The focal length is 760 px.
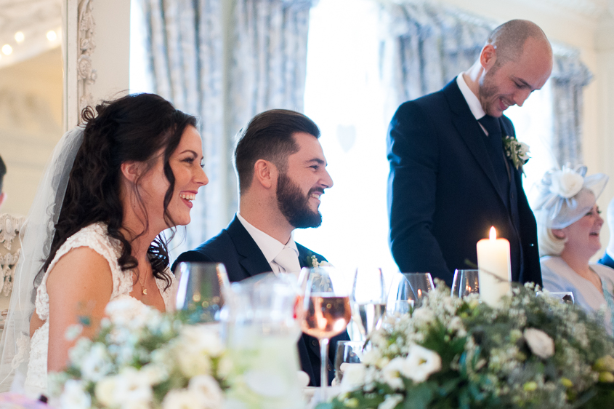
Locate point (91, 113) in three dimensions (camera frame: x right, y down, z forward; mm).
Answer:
(-664, -278, 2312)

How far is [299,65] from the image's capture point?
504cm

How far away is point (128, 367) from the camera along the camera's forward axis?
907 mm

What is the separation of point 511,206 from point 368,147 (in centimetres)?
288

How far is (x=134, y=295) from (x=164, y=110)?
1.76 ft

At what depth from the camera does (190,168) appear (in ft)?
7.29

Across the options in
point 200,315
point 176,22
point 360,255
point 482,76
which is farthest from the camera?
point 360,255

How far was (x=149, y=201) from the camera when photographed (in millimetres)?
2148

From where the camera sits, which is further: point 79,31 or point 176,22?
point 176,22

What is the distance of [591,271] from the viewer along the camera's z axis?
13.2ft

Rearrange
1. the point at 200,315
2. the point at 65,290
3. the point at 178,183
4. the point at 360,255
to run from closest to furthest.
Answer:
the point at 200,315, the point at 65,290, the point at 178,183, the point at 360,255

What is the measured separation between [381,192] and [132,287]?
3904mm

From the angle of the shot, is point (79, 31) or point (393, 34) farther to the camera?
point (393, 34)

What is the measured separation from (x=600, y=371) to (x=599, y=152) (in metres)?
6.92

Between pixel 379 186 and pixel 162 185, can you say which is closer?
pixel 162 185

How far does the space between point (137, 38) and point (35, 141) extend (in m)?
1.30

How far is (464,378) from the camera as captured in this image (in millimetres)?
1109

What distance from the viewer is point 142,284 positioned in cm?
220

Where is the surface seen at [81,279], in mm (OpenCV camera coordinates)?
(-558, 186, 1854)

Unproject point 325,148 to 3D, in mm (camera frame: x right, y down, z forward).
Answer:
(138, -409, 5594)

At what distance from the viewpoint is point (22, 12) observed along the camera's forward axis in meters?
3.32

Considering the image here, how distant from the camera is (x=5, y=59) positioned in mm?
3262

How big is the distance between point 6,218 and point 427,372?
248 centimetres
